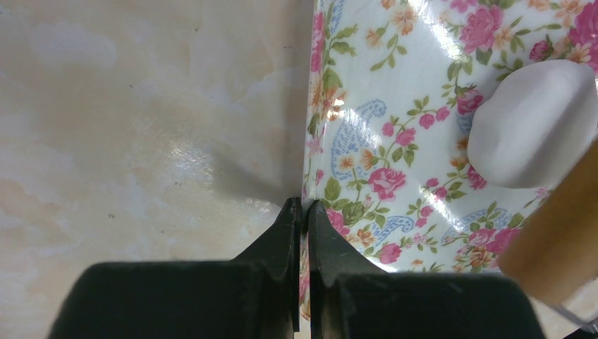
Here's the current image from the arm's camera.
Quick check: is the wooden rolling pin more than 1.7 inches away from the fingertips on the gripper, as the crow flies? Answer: Yes
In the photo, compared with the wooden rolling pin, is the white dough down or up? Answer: up
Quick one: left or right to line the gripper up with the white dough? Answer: right
